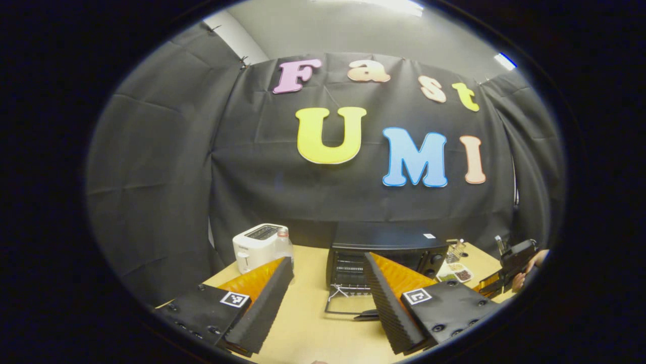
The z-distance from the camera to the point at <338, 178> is 75 centimeters.
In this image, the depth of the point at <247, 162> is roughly 79 centimeters.
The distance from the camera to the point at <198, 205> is 64 centimeters.
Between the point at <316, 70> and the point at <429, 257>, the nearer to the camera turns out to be the point at <429, 257>.
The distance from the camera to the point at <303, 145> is 76 centimeters.
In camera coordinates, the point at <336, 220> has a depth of 76 centimeters.
